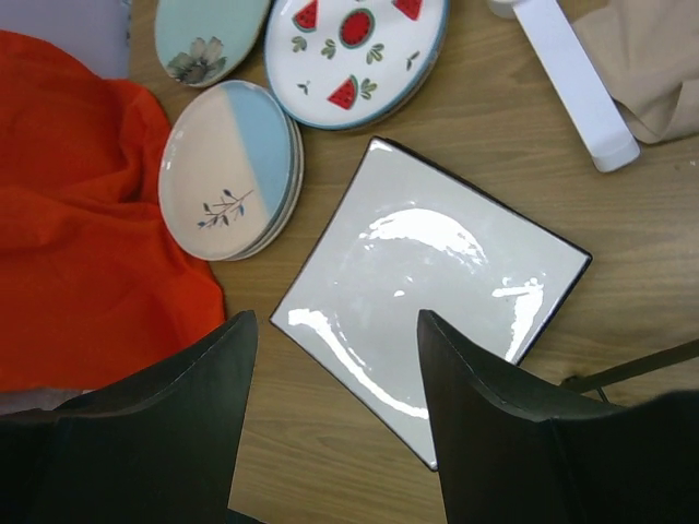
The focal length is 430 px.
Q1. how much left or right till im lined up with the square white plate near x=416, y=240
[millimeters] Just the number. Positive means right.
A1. +65

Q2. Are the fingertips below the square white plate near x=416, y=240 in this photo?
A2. yes

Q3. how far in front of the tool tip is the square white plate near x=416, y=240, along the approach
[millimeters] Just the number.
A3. 181

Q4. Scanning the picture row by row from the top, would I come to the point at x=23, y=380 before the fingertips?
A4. no

